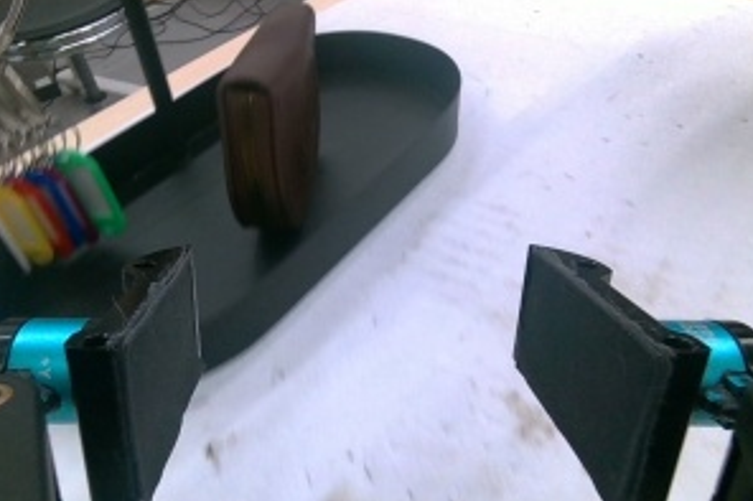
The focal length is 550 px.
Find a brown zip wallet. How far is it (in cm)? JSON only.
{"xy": [268, 90], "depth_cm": 21.4}
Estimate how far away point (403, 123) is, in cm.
34.5
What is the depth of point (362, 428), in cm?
20.1
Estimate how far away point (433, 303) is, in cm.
23.9
